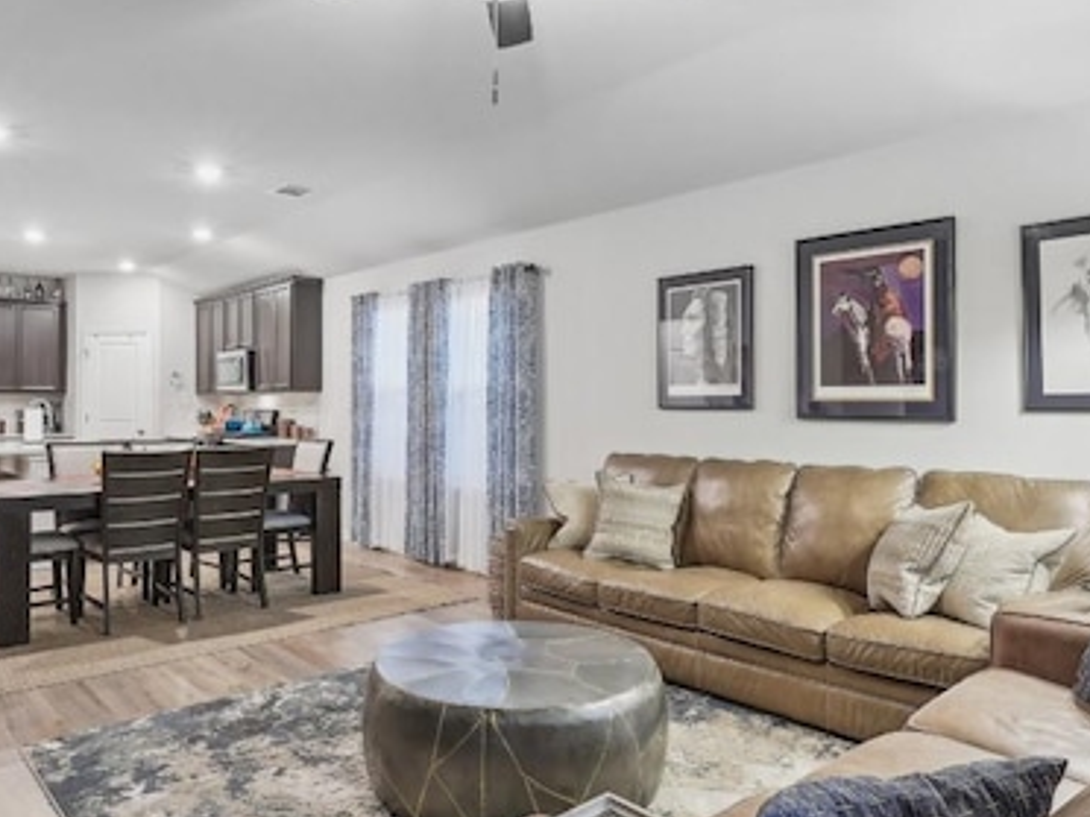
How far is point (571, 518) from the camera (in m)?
4.543
